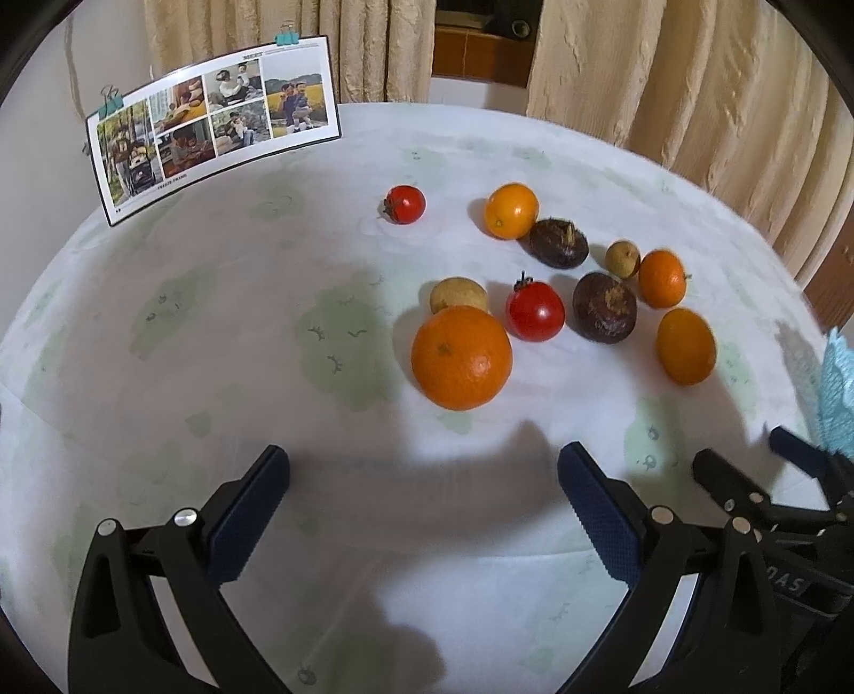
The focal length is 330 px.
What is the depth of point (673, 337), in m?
0.139
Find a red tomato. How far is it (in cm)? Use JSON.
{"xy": [535, 311], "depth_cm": 14.2}
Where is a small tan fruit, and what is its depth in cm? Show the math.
Location: (458, 295)
Endpoints: (429, 296), (487, 293)
Span in the image = sqrt((487 - 429)^2 + (296 - 293)^2) = 58 px
Actual span: about 2.7 cm
Distance from the camera = focal length * actual span / span in the image = 330 * 2.7 / 58 = 15.4 cm
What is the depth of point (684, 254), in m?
0.239
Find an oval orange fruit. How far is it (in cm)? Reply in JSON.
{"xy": [685, 346], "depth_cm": 13.3}
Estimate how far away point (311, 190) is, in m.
0.234
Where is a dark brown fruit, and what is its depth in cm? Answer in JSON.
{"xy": [605, 306], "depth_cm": 14.9}
